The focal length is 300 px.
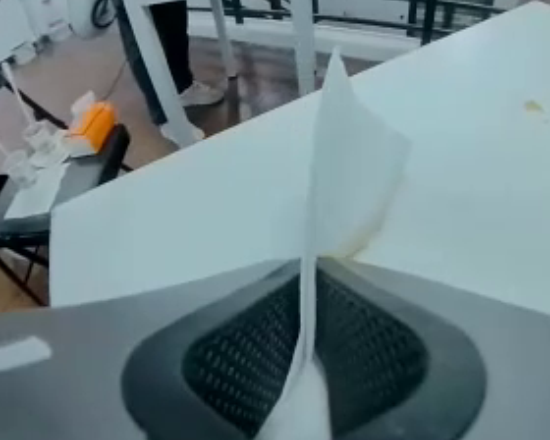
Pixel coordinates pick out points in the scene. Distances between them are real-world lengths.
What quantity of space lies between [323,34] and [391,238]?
202.2 cm

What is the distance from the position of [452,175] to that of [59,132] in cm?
102.7

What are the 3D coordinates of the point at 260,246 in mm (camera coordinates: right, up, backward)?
(-6, -12, -136)

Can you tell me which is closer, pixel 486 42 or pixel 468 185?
pixel 468 185

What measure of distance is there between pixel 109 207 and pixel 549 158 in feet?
0.819

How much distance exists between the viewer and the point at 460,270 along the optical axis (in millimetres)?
111

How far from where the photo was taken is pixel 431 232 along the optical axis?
0.123 meters

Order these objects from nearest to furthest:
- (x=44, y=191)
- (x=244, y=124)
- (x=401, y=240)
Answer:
(x=401, y=240) < (x=244, y=124) < (x=44, y=191)

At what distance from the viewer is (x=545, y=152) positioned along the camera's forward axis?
12.9 centimetres

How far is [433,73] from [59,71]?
3.254 meters

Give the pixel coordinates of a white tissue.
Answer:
[342,148]

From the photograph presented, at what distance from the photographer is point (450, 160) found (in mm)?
141

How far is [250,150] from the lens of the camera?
6.72 inches

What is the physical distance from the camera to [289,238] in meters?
0.136

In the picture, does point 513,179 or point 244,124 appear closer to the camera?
point 513,179

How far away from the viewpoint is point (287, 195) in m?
0.148

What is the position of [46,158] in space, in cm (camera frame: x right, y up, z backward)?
(-65.0, 12.5, -74.7)

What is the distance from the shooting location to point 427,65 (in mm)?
193
